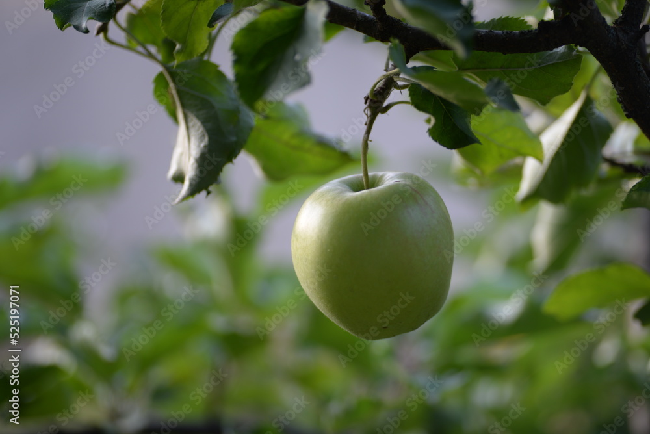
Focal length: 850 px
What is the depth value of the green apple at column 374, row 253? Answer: Around 0.352 meters
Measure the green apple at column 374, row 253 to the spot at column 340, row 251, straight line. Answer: Around 0.014 meters
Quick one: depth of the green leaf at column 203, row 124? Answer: Around 0.383 meters
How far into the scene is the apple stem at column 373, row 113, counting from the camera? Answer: Around 0.355 meters
